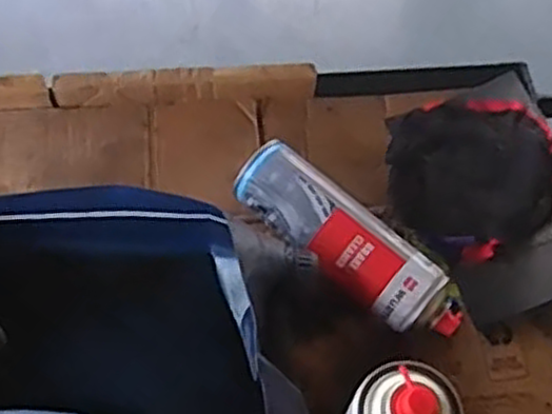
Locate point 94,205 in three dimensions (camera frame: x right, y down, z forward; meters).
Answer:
(-0.149, -0.001, 0.643)

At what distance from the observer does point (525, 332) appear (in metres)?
0.695

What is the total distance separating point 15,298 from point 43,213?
0.096 m

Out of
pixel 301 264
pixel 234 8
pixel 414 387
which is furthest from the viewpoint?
pixel 234 8

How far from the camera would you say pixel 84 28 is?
1.926 metres

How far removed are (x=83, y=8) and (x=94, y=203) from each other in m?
1.434

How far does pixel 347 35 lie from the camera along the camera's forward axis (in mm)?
1975

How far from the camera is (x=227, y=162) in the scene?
30.30 inches

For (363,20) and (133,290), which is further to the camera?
(363,20)

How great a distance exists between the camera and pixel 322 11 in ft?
6.581

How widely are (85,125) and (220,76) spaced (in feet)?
0.462

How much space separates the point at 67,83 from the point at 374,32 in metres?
1.346

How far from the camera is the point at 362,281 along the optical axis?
0.655 m

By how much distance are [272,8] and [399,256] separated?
1456mm

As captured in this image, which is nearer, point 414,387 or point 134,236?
point 414,387

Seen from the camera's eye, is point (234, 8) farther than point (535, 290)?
Yes

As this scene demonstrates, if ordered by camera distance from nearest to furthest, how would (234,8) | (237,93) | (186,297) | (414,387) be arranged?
(414,387) < (186,297) < (237,93) < (234,8)

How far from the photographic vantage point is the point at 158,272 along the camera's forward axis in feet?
2.294

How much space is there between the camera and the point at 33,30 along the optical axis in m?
1.909

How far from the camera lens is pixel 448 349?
686 mm

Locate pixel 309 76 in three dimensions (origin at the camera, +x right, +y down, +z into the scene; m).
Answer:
(0.033, -0.130, 0.777)

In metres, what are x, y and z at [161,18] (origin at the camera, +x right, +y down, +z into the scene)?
(-0.286, -0.472, 1.959)

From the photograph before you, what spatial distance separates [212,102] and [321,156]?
0.397 ft
